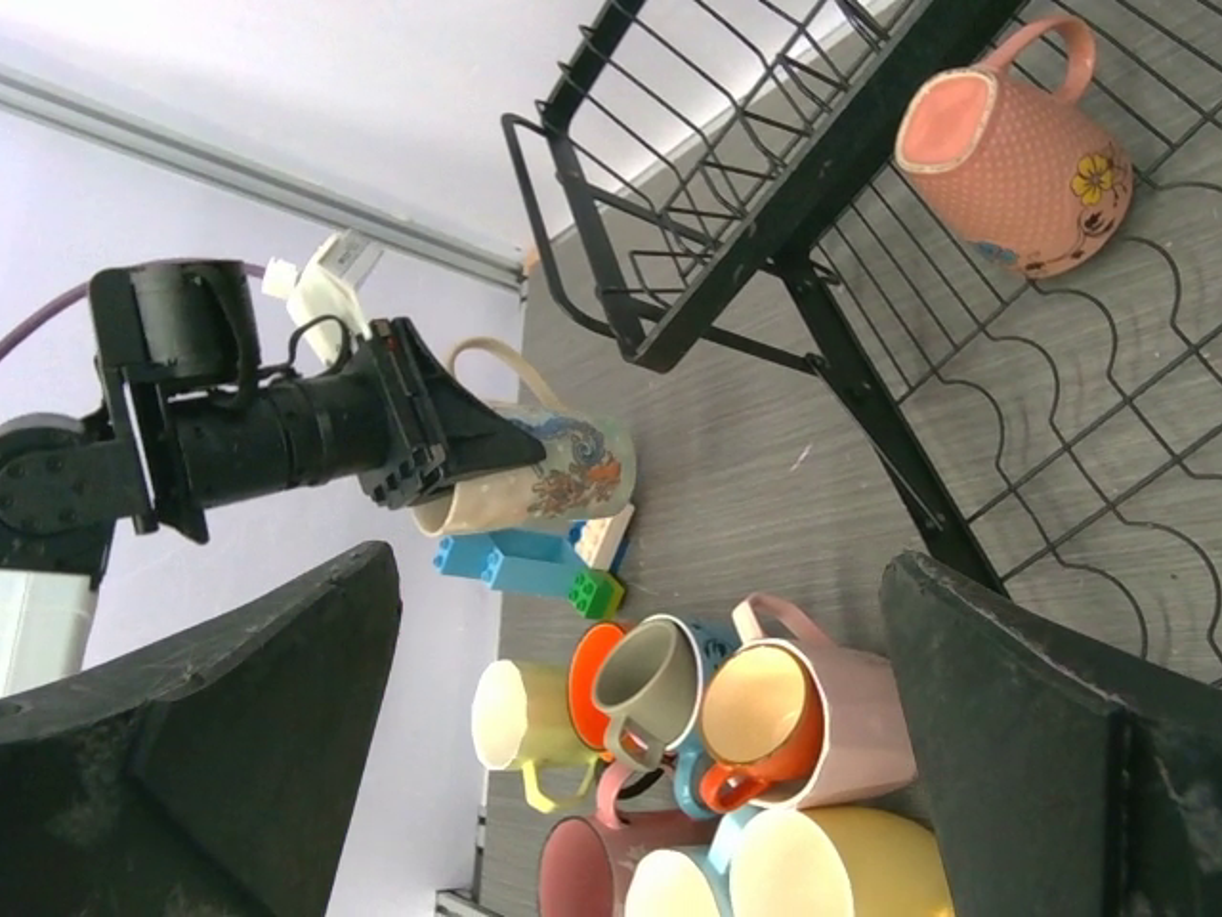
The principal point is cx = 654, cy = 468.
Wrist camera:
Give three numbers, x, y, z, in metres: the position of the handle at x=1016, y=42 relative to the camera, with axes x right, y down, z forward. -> (0.173, -0.203, 0.391)
